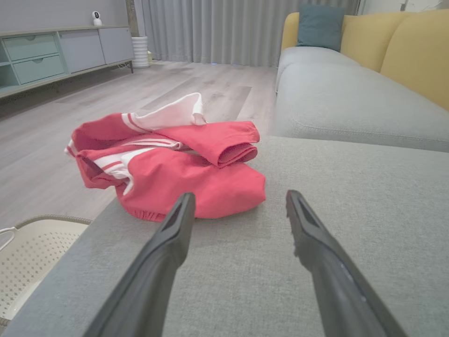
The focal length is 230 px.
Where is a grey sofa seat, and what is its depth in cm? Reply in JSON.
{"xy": [342, 103], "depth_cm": 67.7}
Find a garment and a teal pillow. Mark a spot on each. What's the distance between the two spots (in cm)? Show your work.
Garment: pixel (159, 155), depth ≈ 23.8 cm
Teal pillow: pixel (321, 18), depth ≈ 227.9 cm
Offset across the image ≈ 185.2 cm
Depth offset = 227.9 - 23.8 = 204.1 cm
Straight-line distance = √(offset across the image² + depth offset²) = √(185.2² + 204.1²) = 275.6 cm
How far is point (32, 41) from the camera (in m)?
1.52
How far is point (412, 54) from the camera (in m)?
1.06
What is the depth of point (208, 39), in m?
3.34
